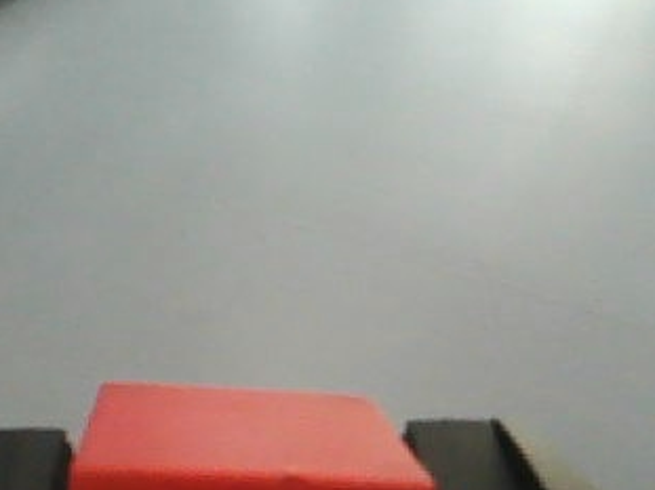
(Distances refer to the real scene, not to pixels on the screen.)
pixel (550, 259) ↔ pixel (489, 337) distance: 24 centimetres.
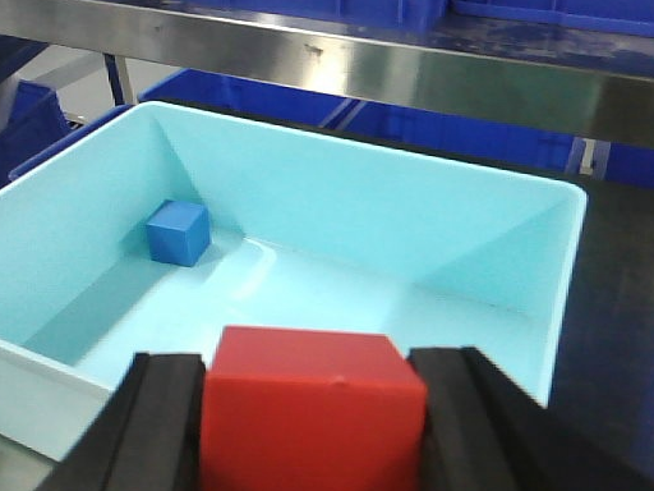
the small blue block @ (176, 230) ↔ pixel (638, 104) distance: 38 centimetres.
